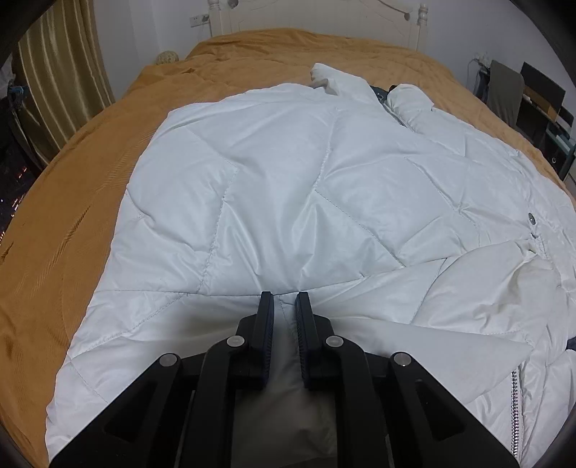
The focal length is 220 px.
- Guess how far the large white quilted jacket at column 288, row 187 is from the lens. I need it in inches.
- 5.7 inches
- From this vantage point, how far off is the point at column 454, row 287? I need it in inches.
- 4.8 inches
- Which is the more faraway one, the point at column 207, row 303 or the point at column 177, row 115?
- the point at column 177, row 115
